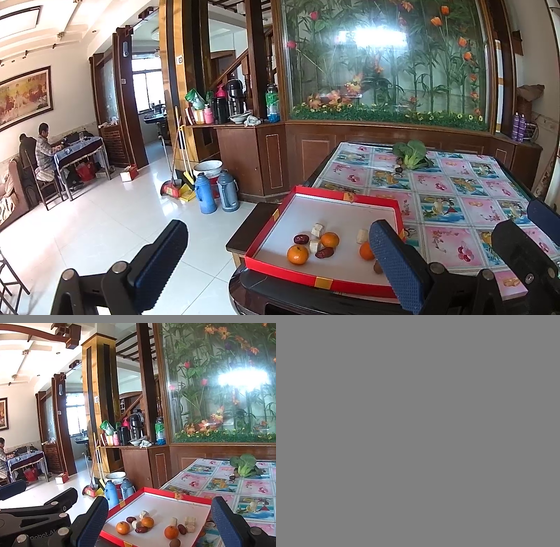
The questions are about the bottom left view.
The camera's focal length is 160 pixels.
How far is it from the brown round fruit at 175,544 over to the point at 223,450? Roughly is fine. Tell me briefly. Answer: My estimate is 1.3 meters.
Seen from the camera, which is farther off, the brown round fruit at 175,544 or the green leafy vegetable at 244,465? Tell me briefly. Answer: The green leafy vegetable is further.
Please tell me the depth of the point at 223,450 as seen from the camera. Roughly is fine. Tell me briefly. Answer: About 1.3 meters from the camera.
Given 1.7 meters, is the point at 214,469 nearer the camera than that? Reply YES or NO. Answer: YES
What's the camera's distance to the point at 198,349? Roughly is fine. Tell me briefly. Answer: It's about 1.4 meters away.
